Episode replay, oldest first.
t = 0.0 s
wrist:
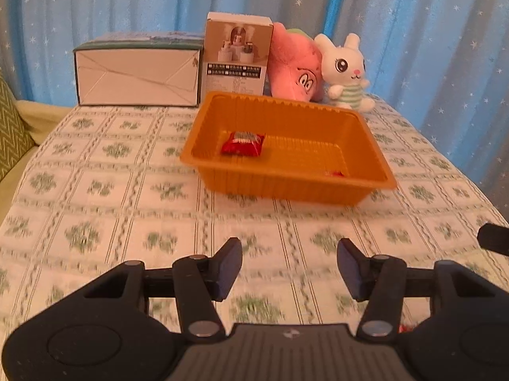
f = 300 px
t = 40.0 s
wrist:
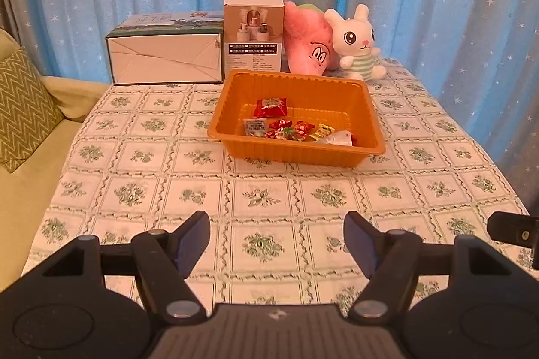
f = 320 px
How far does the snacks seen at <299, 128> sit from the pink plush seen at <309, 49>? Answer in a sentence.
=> A string stretched from the pink plush seen at <309, 49> to the snacks seen at <299, 128> would measure 9.8in.
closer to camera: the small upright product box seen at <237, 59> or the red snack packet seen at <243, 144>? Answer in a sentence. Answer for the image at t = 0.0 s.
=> In the depth comparison of the small upright product box seen at <237, 59> and the red snack packet seen at <243, 144>, the closer one is the red snack packet.
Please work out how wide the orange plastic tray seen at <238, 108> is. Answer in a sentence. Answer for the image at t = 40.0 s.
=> From the image, the width of the orange plastic tray seen at <238, 108> is estimated at 10.8in.
